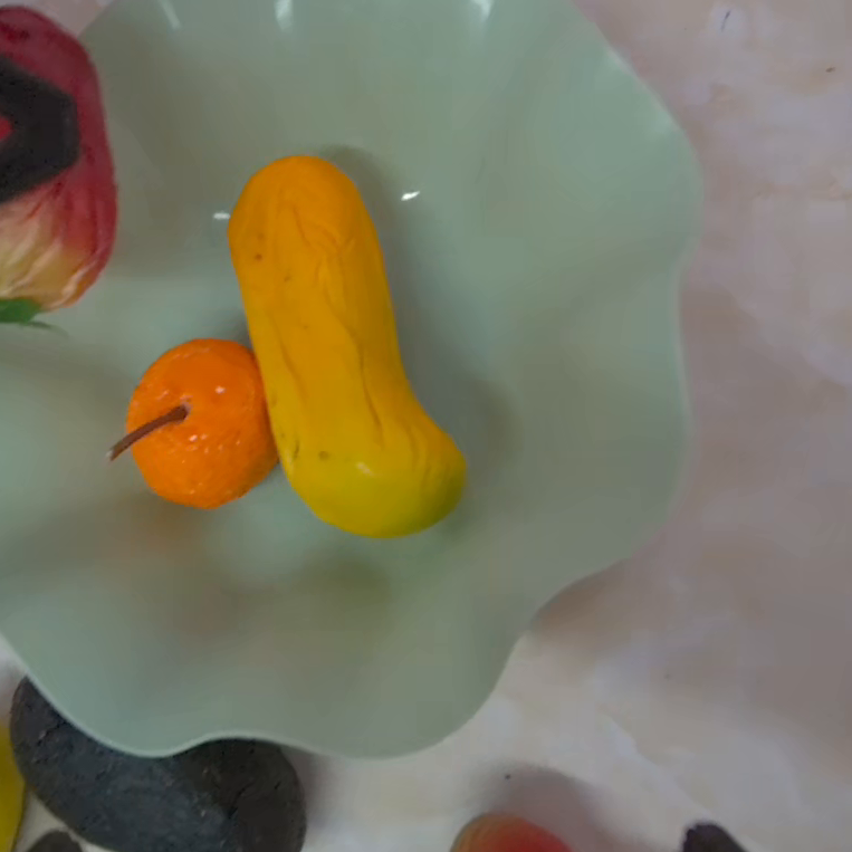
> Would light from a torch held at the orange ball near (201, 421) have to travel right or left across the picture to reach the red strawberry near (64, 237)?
left
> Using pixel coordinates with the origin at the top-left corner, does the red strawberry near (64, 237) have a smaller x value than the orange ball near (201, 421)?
yes
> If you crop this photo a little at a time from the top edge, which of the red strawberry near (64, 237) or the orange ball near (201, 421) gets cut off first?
the red strawberry
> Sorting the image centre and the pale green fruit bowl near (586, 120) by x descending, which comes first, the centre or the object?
the object
